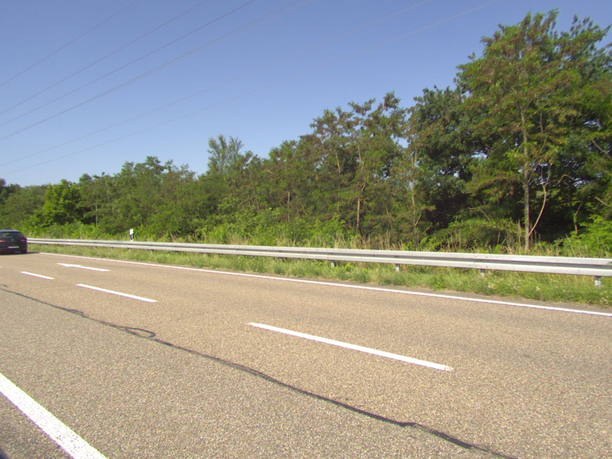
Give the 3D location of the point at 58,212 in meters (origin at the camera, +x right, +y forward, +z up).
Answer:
(-24.95, 41.70, 1.63)

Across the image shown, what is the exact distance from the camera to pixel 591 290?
732cm

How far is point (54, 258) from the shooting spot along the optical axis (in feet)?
67.7

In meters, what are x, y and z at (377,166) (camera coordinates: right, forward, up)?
(3.45, 20.19, 3.00)

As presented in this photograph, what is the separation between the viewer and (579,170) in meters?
18.0

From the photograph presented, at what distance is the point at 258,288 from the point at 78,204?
43129mm

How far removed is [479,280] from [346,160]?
19.0 meters

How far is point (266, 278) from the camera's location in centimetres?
1146

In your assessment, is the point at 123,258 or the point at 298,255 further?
the point at 123,258

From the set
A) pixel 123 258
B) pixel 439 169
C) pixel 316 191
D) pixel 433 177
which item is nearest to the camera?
pixel 123 258

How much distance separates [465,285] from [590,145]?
1391cm

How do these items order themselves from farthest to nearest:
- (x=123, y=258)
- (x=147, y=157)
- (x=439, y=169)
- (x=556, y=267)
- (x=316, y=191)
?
(x=147, y=157)
(x=316, y=191)
(x=439, y=169)
(x=123, y=258)
(x=556, y=267)

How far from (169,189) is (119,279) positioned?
23.8 meters

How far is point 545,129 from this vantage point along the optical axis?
58.2 ft

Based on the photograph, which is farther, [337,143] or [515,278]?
[337,143]

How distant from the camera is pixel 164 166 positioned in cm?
3822

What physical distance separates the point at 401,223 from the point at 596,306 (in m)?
13.5

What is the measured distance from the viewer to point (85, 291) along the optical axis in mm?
9561

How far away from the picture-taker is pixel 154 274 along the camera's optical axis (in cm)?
1298

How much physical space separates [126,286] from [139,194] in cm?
2829

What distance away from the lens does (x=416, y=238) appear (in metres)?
21.1

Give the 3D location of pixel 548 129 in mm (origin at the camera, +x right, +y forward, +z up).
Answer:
(10280, 17708, 4125)

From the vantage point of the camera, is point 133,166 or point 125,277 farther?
point 133,166
